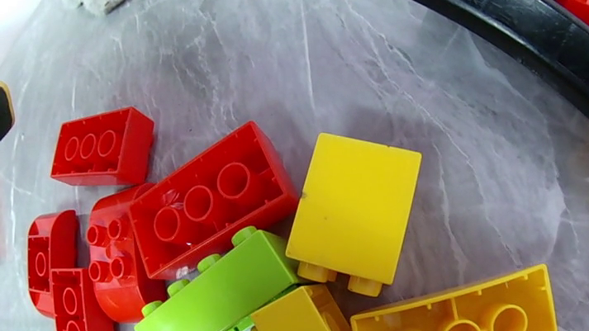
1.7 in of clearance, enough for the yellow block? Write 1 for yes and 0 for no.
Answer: 1
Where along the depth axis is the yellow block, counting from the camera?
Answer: 4 in
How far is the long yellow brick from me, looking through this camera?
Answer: 4 in
